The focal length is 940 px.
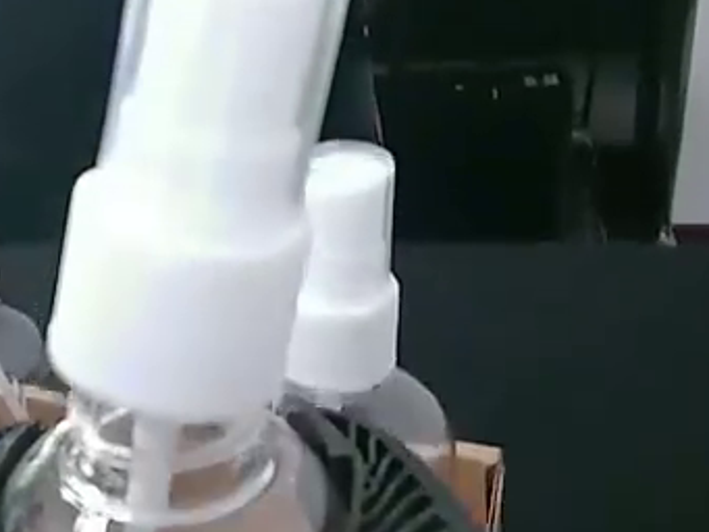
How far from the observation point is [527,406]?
1.095ft

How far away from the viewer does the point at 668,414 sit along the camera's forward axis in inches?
12.81

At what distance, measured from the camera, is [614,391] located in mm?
338

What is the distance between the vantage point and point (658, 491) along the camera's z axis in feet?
0.970

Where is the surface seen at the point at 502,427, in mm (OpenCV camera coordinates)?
(49, 54, 326)

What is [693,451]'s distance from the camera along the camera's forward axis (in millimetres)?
310

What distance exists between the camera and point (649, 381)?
341 mm

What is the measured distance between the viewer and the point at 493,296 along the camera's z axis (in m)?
0.394

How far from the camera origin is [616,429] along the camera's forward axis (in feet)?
1.052

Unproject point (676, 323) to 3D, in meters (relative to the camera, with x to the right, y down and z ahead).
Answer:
(0.117, 0.021, 0.369)

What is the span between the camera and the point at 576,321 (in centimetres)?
37.5
